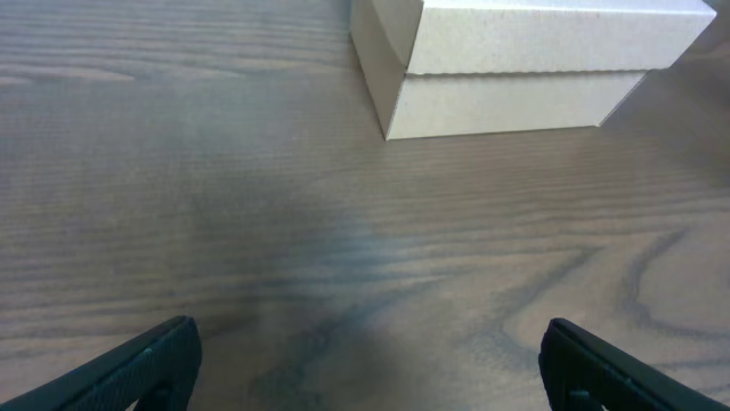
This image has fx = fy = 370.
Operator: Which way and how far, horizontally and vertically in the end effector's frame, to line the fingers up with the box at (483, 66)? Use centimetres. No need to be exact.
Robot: 7 cm to the right; 5 cm up.
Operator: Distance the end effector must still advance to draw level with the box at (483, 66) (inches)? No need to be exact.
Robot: 6 in.
